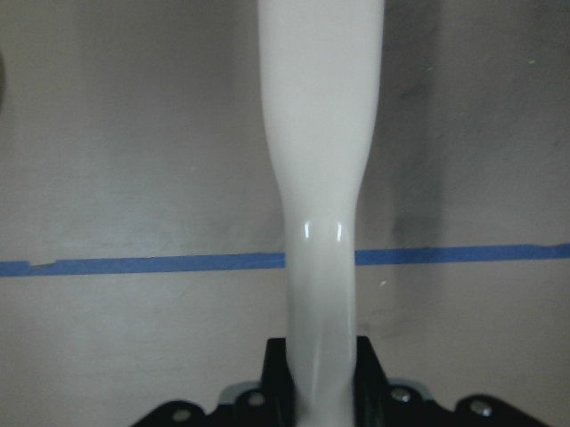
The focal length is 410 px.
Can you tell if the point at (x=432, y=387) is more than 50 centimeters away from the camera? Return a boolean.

False

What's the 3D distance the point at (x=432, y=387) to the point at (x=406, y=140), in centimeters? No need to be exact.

Around 17 centimeters, point to point.

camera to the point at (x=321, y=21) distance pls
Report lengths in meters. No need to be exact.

The camera is 0.12 meters from the point at (x=321, y=21).

